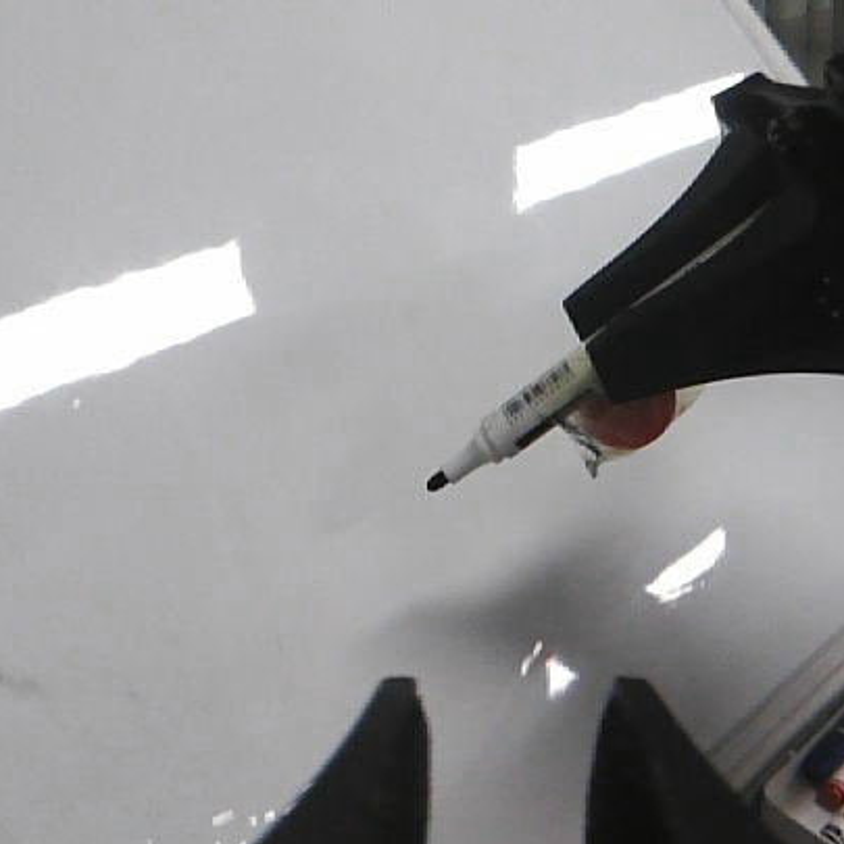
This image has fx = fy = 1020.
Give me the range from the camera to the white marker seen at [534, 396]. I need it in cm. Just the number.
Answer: 28.5
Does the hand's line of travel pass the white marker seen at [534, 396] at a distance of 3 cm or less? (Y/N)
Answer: Y
